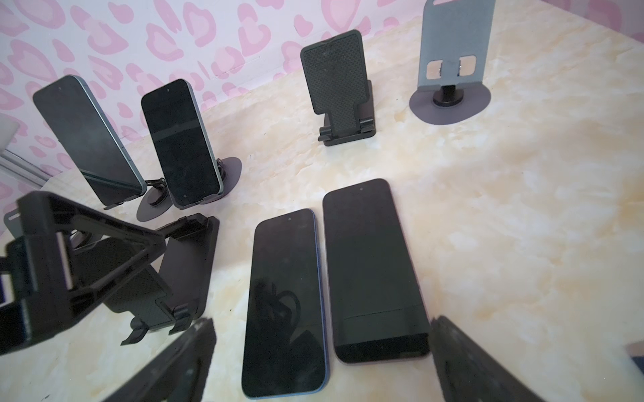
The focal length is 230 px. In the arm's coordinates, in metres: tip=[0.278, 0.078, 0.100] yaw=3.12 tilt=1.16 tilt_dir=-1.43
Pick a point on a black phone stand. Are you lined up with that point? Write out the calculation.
Black phone stand: pixel (340, 91)
Where the gripper would land if lowered straight down: (361, 353)
Offset right in the picture ≈ 0.015 m (as if seen from straight overhead; perspective puts the point's pixel left of the landing spot)
Offset up in the picture ≈ 0.238 m
Picture right, in the arm's axes = (cos(yaw), sin(yaw)) = (cos(3.12), sin(3.12)) = (-1.000, 0.022)
Picture up, in the arm's axes = (-sin(yaw), cos(yaw)) = (-0.022, -1.000)
Move = offset right × picture right + offset up × picture up = 0.015 × (-1.000, 0.022) + 0.238 × (-0.022, -1.000) = (-0.020, -0.238) m
New position = tip + move = (0.278, 0.078) + (-0.020, -0.238) = (0.258, -0.160) m
Length of the move = √((-0.020)² + (-0.238)²) = 0.239 m
Lined up (within 0.02 m)? 0.239 ≥ 0.02, so no
